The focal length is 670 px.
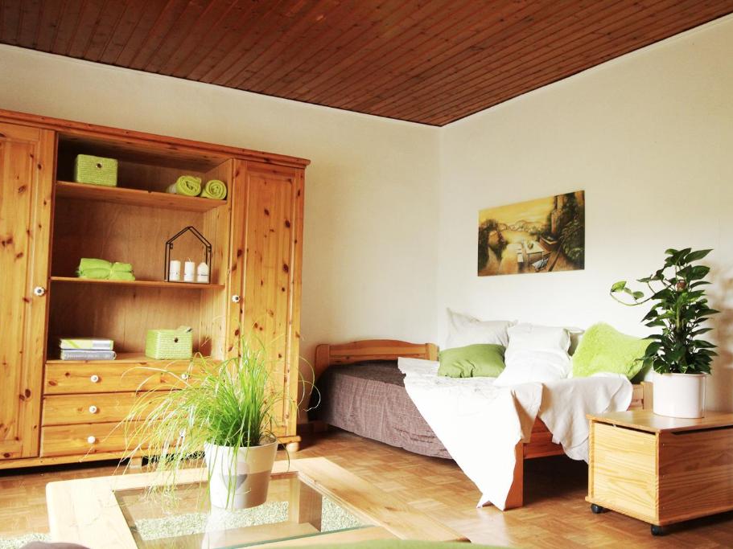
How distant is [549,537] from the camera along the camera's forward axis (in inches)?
108

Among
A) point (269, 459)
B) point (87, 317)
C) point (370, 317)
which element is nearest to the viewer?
point (269, 459)

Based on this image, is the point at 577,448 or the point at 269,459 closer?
the point at 269,459

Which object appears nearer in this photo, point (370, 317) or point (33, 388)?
point (33, 388)

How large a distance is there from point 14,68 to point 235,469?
341 centimetres

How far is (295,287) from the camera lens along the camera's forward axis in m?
4.34

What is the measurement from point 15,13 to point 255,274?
193 centimetres

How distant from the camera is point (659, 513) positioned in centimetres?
277

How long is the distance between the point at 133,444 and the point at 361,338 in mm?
1949

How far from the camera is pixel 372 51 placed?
3994 millimetres

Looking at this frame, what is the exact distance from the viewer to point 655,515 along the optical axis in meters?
2.78

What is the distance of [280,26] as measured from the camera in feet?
12.1

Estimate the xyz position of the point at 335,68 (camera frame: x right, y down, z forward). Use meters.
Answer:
(-0.20, -1.33, 4.31)

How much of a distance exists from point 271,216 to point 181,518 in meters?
2.73

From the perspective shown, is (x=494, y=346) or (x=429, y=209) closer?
(x=494, y=346)

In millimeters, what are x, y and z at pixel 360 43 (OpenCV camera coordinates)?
(-37, -1348, 3888)

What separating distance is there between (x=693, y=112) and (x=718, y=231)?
682 mm

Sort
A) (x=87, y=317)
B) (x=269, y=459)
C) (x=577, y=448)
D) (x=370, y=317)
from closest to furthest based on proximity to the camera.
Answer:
(x=269, y=459)
(x=577, y=448)
(x=87, y=317)
(x=370, y=317)

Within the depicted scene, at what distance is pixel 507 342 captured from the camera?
4.59 metres

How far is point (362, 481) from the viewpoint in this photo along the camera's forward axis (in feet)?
6.97

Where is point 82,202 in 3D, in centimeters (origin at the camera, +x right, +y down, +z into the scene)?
(-178, -45, 422)

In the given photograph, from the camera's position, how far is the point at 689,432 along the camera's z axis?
9.56ft

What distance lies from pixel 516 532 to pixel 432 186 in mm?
3353
